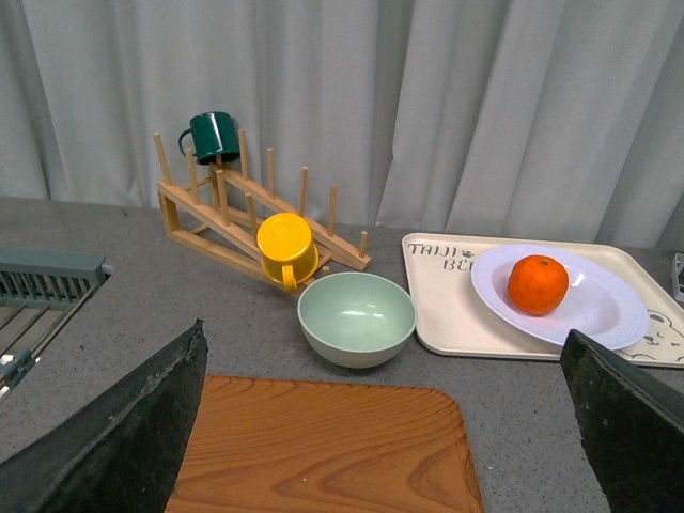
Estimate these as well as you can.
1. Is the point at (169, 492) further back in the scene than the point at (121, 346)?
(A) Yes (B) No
B
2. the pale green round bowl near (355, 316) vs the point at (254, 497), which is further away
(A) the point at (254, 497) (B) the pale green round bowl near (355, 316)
B
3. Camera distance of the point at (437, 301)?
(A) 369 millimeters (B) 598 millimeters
B
